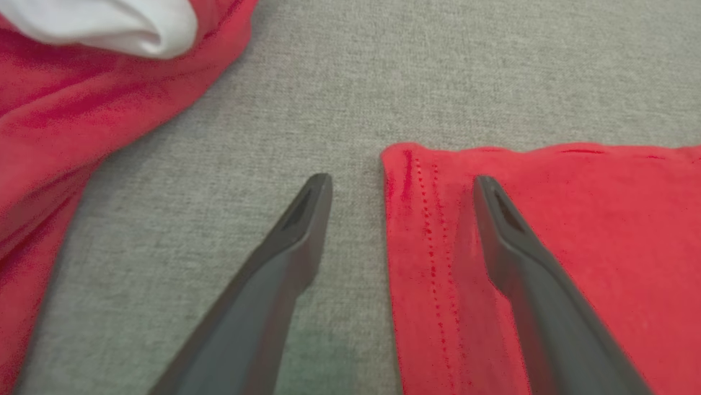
[request] Camera-to-pixel 297,218 range?
[reply] Approximately 9.2 cm.
[request] What's the distance from my viewpoint to pixel 547,27?
[reply] Approximately 15.1 cm.
[request] Quick one: depth of the red cloth seen at 651,266?
[reply] Approximately 10.6 cm.
[request] whats closer to the camera pixel 266,336 or pixel 500,3
[reply] Pixel 266,336.
[request] I want to know how far pixel 500,3 is from the red cloth seen at 651,266.
[reply] Approximately 13.2 cm.
[request] Roughly how far is pixel 400,266 from pixel 547,27 in the actual scene?
[reply] Approximately 13.5 cm.
[request] Who is nearer to the camera, pixel 300,37 or pixel 400,266?
[reply] Pixel 400,266.
